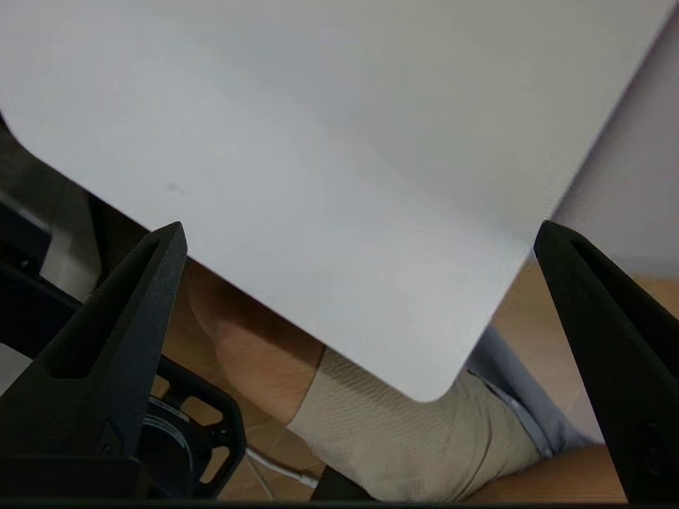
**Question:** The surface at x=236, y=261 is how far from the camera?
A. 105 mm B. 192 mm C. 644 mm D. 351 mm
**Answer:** D. 351 mm

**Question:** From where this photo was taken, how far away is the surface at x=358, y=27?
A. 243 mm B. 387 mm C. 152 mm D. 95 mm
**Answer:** B. 387 mm

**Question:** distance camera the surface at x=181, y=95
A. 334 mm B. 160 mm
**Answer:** A. 334 mm

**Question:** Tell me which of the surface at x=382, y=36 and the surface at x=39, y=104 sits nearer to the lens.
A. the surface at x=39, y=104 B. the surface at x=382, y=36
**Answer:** A. the surface at x=39, y=104

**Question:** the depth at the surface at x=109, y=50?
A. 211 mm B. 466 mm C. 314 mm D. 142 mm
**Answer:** C. 314 mm

